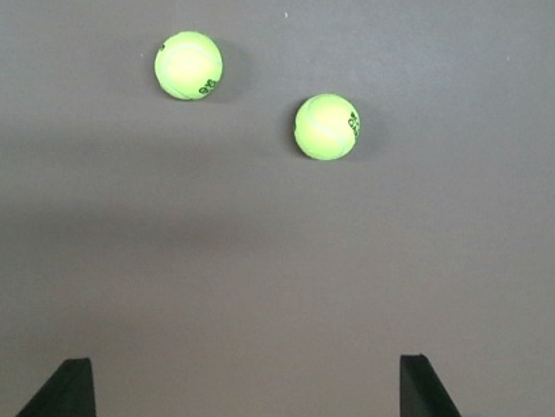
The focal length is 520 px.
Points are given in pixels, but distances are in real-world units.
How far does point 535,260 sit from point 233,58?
0.420 metres

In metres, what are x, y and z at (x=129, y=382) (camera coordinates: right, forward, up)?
(-0.177, 0.635, -0.208)

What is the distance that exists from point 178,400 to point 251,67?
40.3cm

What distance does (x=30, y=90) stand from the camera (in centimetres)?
55.2

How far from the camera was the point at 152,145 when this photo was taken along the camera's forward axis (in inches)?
22.45

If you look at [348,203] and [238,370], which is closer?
[348,203]

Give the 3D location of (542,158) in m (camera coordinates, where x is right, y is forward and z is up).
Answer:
(0.301, 0.584, 0.058)

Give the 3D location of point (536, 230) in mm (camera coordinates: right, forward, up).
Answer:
(302, 604, -26)

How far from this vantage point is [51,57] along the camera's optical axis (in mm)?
545

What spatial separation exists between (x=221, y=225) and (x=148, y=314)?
137mm

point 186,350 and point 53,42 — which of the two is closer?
point 53,42

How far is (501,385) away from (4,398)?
0.604 meters

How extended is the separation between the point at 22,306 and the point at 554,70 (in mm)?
660

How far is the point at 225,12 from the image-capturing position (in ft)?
1.770

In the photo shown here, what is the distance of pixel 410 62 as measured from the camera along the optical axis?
0.557 meters

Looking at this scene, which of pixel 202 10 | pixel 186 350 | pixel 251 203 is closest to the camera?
pixel 202 10

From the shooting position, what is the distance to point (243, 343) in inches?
24.70

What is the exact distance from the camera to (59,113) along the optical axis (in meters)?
0.559

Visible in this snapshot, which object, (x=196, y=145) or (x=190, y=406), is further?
(x=190, y=406)

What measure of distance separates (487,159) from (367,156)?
137 millimetres

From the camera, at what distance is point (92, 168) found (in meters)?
0.574

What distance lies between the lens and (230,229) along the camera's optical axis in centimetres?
59.5

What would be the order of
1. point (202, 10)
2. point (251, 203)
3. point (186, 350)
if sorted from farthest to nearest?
point (186, 350) > point (251, 203) > point (202, 10)
